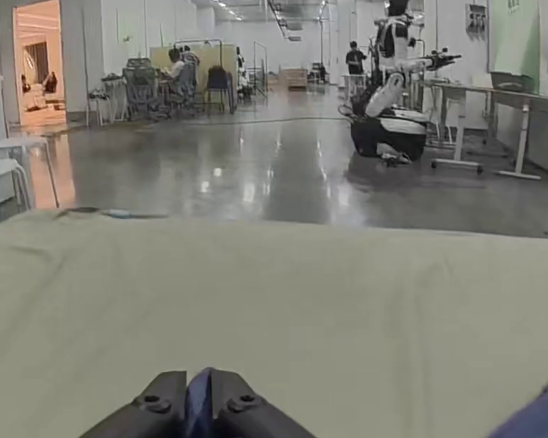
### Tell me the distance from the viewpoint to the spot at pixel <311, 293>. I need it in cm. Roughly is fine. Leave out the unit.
55

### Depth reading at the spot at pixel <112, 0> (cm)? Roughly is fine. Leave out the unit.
614

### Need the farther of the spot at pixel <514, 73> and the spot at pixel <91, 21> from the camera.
spot at pixel <91, 21>

